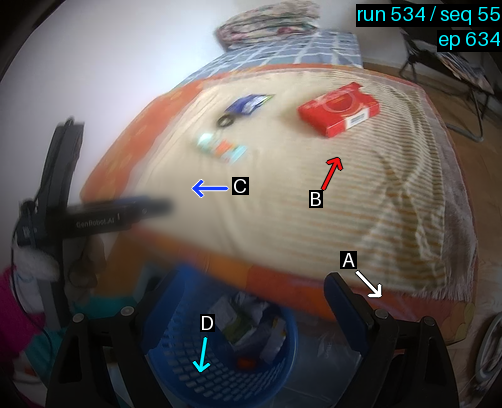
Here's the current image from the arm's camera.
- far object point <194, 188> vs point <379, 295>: Point <194, 188>.
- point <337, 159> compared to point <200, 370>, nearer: Point <337, 159>.
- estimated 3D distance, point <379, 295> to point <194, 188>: 0.283 m.
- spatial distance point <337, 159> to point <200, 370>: 0.435 m.
